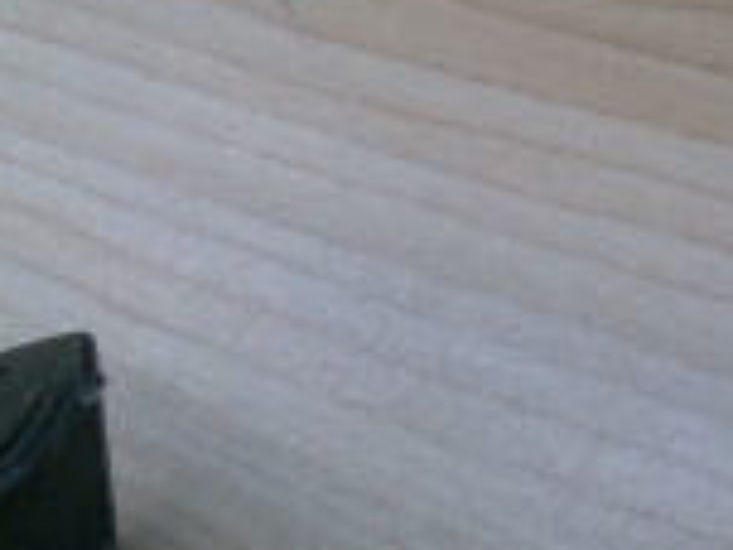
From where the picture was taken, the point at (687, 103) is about 13.3 cm away.
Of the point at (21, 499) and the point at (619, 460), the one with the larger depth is the point at (619, 460).
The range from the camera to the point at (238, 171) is 12.9 cm.
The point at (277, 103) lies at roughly 13.5 cm from the camera.
